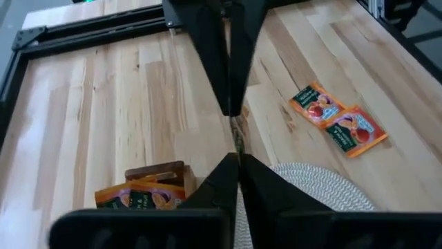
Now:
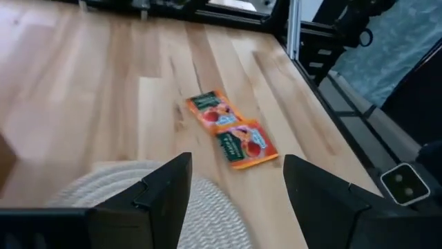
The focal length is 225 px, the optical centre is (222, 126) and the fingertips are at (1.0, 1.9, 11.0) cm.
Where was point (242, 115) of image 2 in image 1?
[342, 103]
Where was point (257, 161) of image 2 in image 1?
[369, 145]
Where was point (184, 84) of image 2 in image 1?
[280, 83]
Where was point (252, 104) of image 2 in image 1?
[348, 88]
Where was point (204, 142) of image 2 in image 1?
[317, 137]
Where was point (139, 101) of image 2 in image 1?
[253, 112]
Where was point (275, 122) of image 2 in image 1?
[376, 102]
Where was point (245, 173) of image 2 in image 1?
[360, 158]
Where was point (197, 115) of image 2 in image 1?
[303, 113]
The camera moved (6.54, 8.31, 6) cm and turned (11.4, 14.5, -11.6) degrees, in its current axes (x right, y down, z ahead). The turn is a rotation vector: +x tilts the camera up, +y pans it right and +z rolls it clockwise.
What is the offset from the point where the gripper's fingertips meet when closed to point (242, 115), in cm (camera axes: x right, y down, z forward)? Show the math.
In image 1: (342, 103)
Lens distortion: small
With the camera's turn undone = (342, 103) rotated by (-11.4, -14.5, 11.6) degrees = (275, 165)
Parallax in y = 165 - 115 = 50 px
Pixels from centre = 165 - 126 = 39 px
Depth = (focal length * move down - pixels from centre * move ahead) / parallax = (225 * 8.31 - 39 * 6) / 50 = (1869.75 - 234) / 50 = 1635.75 / 50 = 32.7 cm
Right of the camera = (x - centre x) * depth / focal length = (242 - 222) * 32.7 / 225 = 2.9 cm
Down from the camera = (y - centre y) * depth / focal length = (115 - 126) * 32.7 / 225 = -1.6 cm
Offset = (right, down, depth) - fingertips = (2.9, -1.6, 32.7) - (1.0, 1.9, 11.0) = (1.9, -3.5, 21.7) cm
If I closed now, would that point be between the fingertips? no
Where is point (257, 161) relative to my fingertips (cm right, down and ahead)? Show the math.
In image 1: (369, 145)
Lens distortion: small
With the camera's turn undone = (369, 145) rotated by (-11.4, -14.5, 11.6) degrees = (292, 208)
Parallax in y = 208 - 161 = 47 px
Pixels from centre = 208 - 126 = 82 px
Depth = (focal length * move down - pixels from centre * move ahead) / parallax = (225 * 8.31 - 82 * 6) / 47 = (1869.75 - 492) / 47 = 1377.75 / 47 = 29.3 cm
Right of the camera = (x - centre x) * depth / focal length = (257 - 222) * 29.3 / 225 = 4.6 cm
Down from the camera = (y - centre y) * depth / focal length = (161 - 126) * 29.3 / 225 = 4.6 cm
Offset = (right, down, depth) - fingertips = (4.6, 4.6, 29.3) - (1.0, 1.9, 11.0) = (3.6, 2.7, 18.3) cm
If I closed now, would that point be between the fingertips? no
